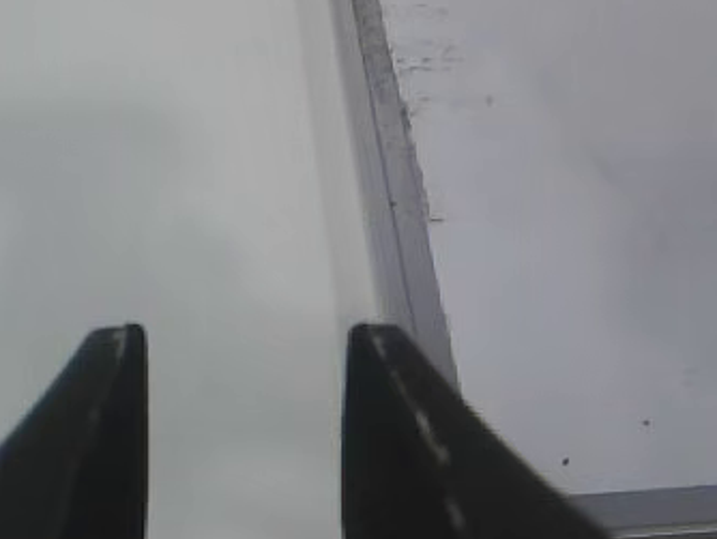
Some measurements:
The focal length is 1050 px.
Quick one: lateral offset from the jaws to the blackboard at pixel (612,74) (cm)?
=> 13.9 right
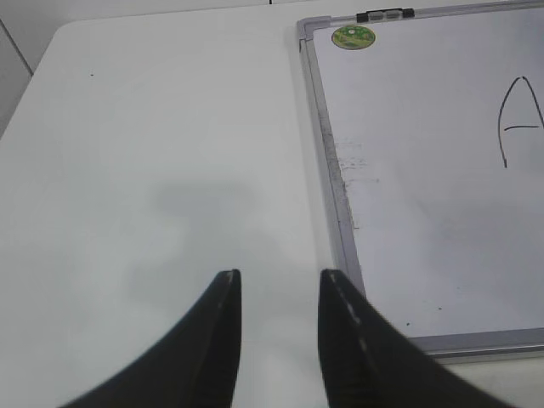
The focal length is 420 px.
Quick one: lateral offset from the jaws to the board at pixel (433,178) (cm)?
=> 14.4 right
